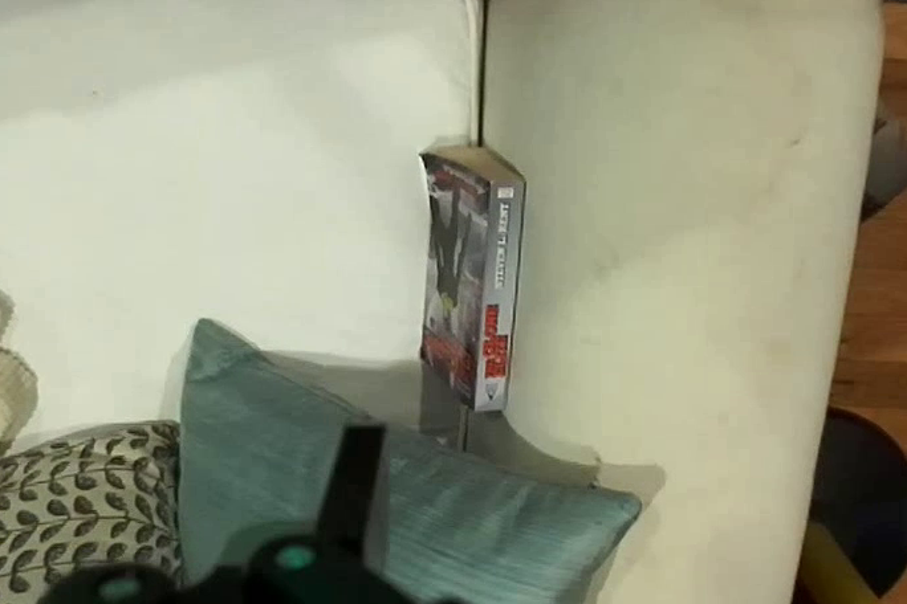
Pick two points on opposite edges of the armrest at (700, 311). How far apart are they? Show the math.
Physical size ≈ 20.6 cm
Opposite edges: (519, 306), (843, 315)
Apparent size = √((843 - 519)² + (315 - 306)²) = 324 px
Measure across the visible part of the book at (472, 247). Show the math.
Physical size ≈ 19.3 cm
Opposite edges: (472, 146), (472, 412)
Apparent size = 412 - 146 = 266 px
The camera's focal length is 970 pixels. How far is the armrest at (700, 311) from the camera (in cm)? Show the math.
Distance = focal length · physical size / apparent size = 970 · 20.6 / 324 = 61.7 cm
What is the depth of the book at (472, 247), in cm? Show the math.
Distance = focal length · physical size / apparent size = 970 · 19.3 / 266 = 70.4 cm
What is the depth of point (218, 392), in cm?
73.1
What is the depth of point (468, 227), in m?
0.685
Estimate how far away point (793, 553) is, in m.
0.672
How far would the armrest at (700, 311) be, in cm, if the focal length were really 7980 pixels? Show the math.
Distance = focal length · physical size / apparent size = 7980 · 20.6 / 324 = 507.4 cm
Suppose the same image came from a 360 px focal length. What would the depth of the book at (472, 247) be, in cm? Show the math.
Distance = focal length · physical size / apparent size = 360 · 19.3 / 266 = 26.1 cm
